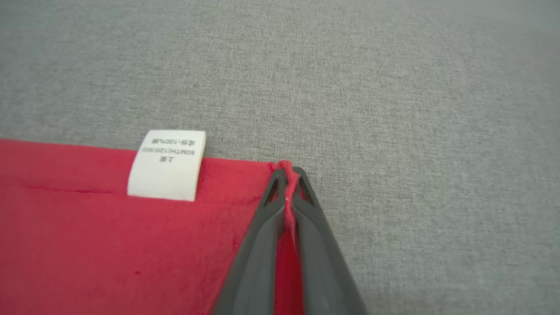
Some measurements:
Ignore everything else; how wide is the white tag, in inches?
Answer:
1.1 inches
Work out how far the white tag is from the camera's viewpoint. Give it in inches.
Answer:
3.6 inches
